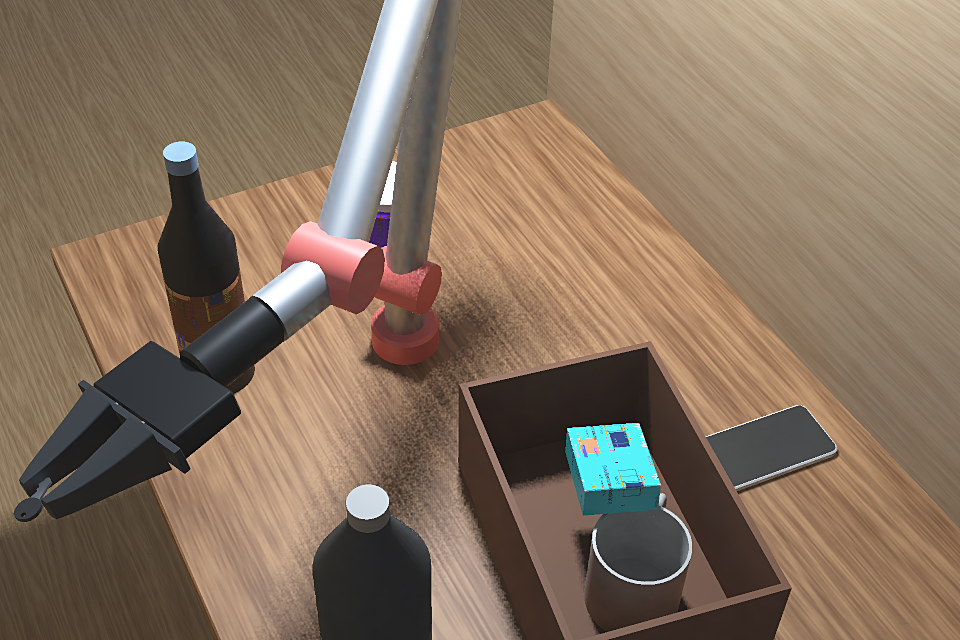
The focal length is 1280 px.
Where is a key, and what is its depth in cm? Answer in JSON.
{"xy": [32, 503], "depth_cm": 88.2}
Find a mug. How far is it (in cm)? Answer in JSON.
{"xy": [637, 558], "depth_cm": 122.2}
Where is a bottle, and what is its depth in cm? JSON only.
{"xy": [197, 256], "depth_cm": 122.9}
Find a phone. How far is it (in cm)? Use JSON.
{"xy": [771, 446], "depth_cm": 132.4}
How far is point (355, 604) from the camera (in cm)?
91.3
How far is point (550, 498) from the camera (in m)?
1.28
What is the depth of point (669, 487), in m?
1.29
